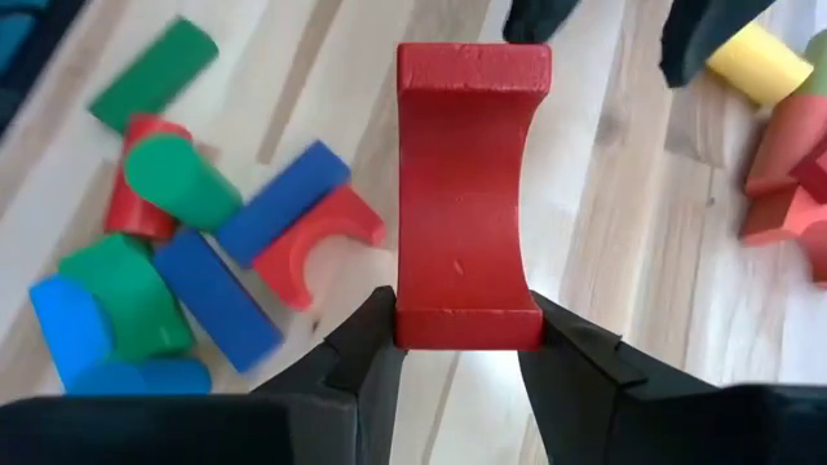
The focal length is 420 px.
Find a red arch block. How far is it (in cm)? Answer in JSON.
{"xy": [136, 218], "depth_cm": 20.0}
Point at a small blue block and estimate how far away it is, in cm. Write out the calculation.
Position in the image: (317, 173)
Edge pixels: (227, 253), (336, 156)
Size in pixels = sqrt((336 - 227)**2 + (253 - 156)**2) = 146 px
Physical size ~ 7.5 cm
Depth = focal length * physical size / size in pixels = 420 * 7.5 / 146 = 21.6 cm
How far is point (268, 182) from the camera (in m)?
0.221
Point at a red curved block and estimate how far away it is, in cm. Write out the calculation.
Position in the image: (472, 88)
Edge pixels: (471, 349), (474, 44)
Size in pixels = sqrt((474 - 471)**2 + (349 - 44)**2) = 305 px
Physical size ~ 5.9 cm
Depth = focal length * physical size / size in pixels = 420 * 5.9 / 305 = 8.1 cm
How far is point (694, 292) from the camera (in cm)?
24.0
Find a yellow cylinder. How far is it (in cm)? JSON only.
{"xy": [753, 60], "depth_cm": 25.1}
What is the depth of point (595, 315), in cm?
23.2
